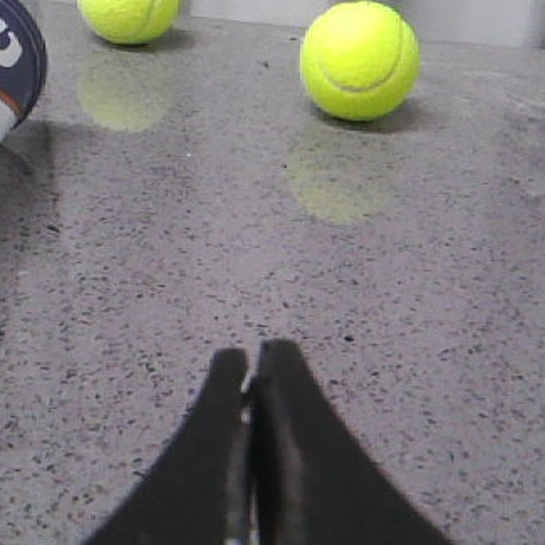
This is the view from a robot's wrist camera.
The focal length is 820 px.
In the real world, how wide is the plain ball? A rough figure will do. 6 centimetres
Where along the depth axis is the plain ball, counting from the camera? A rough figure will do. 43 centimetres
